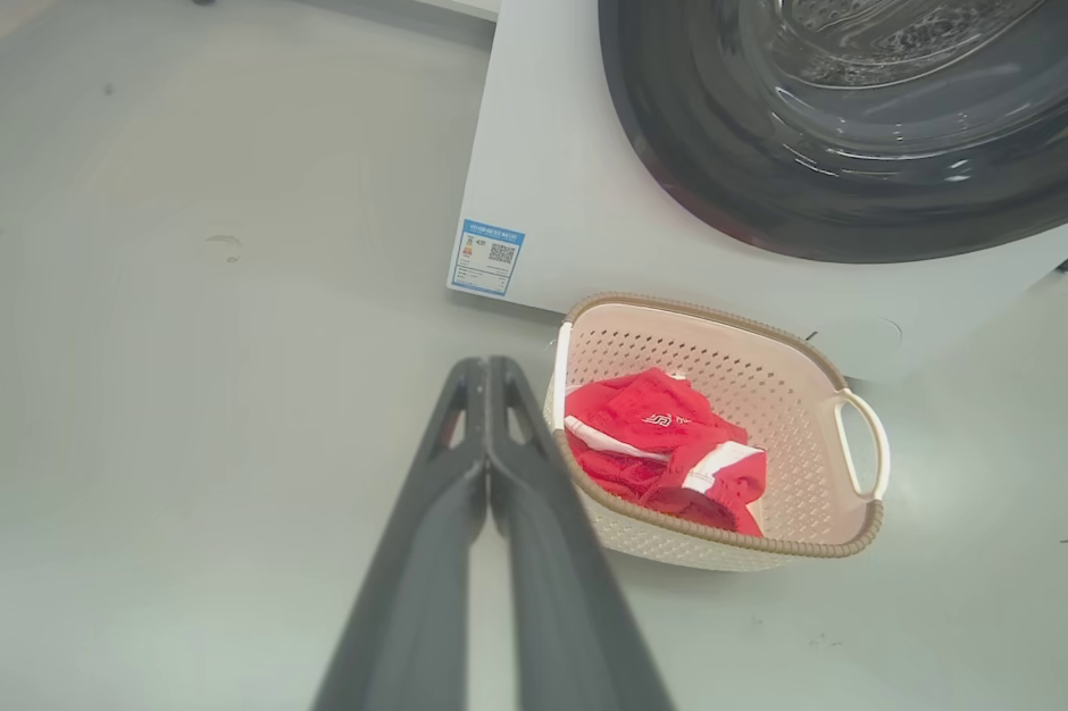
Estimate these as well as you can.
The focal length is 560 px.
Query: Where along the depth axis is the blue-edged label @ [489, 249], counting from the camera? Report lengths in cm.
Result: 62.6 cm.
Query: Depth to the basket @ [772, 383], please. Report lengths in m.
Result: About 0.614 m from the camera.
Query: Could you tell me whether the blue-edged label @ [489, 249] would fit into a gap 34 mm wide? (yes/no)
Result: No
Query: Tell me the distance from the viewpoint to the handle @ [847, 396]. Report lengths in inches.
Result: Its depth is about 21.2 in.
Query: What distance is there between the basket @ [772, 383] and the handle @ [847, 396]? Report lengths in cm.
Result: They're about 8.6 cm apart.
